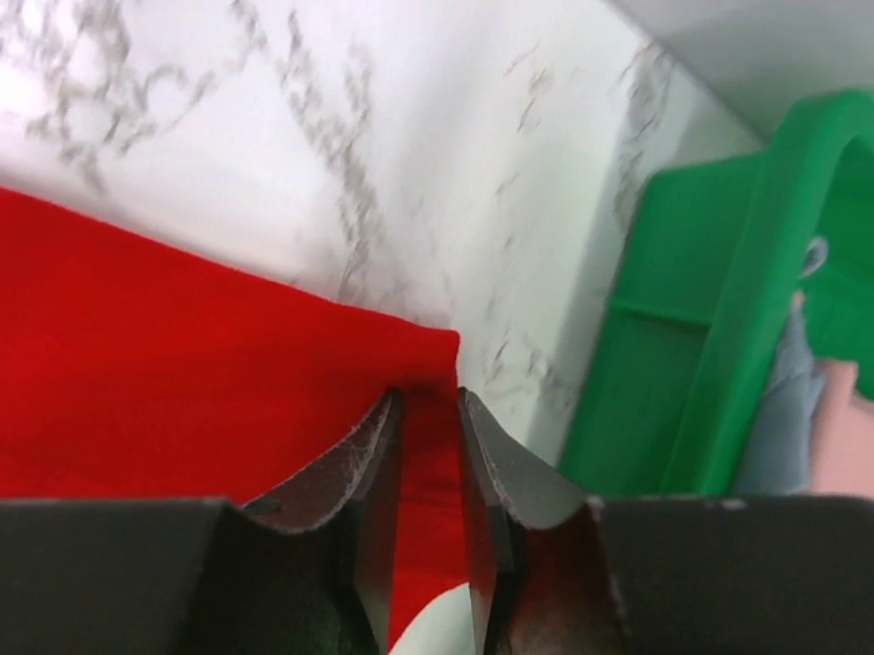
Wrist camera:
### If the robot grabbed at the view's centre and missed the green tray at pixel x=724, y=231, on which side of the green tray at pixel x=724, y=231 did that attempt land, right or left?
left

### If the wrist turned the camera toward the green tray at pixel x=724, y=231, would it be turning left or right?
right

